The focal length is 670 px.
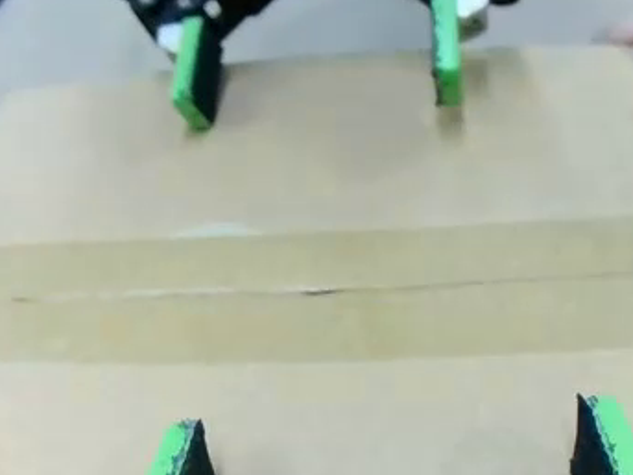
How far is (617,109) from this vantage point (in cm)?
22.4

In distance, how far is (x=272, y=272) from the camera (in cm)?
19.1

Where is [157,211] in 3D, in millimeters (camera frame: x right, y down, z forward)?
(-52, -9, 215)

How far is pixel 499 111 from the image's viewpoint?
229 mm

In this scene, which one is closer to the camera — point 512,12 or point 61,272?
point 61,272

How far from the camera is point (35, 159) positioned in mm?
243

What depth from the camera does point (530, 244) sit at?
7.34 inches

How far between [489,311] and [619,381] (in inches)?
1.54

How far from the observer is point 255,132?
23.7 cm

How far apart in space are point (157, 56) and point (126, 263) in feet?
1.08

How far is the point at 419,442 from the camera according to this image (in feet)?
0.49

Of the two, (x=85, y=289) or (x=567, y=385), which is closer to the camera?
(x=567, y=385)

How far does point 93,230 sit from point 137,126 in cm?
5.3

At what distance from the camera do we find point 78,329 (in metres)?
0.18

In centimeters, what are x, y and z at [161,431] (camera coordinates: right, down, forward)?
(-3.9, 4.8, 15.9)

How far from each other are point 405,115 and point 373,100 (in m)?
0.01

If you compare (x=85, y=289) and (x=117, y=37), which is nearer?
(x=85, y=289)

